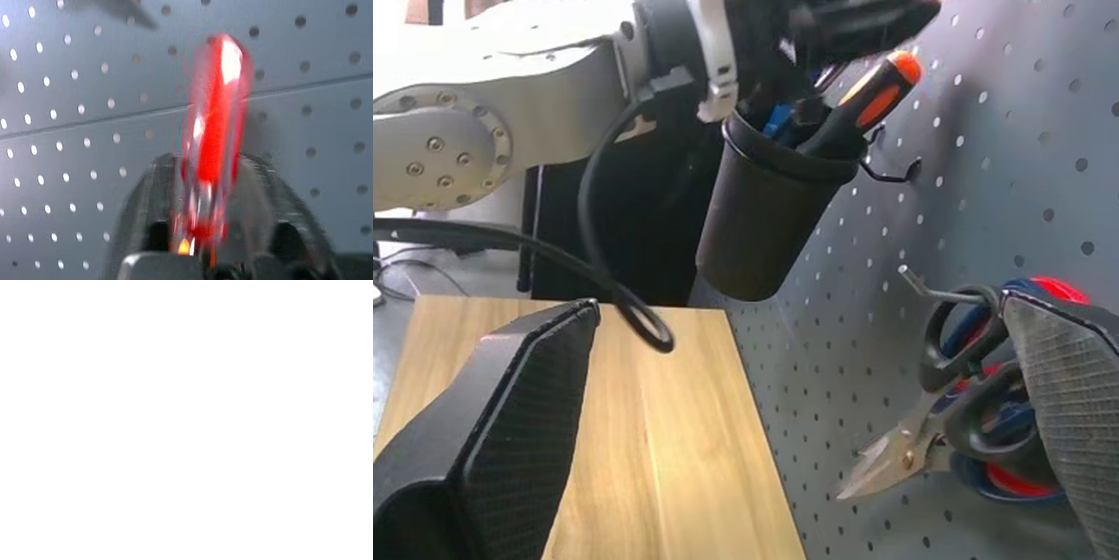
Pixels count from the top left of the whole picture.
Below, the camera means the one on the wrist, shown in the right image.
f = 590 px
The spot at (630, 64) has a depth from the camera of 24.4cm.
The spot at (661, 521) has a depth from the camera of 42.1cm.
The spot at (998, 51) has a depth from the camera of 30.1cm.
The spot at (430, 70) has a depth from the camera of 22.3cm.
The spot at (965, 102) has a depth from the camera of 32.0cm.
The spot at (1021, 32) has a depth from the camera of 28.9cm.
